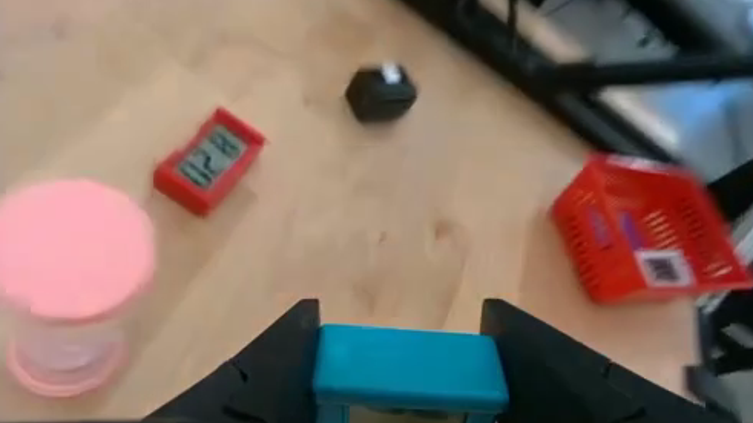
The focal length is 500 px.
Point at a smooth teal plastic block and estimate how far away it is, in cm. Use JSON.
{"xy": [408, 371], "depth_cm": 8.6}
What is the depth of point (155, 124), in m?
0.285
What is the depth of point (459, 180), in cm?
38.5
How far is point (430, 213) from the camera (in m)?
0.352
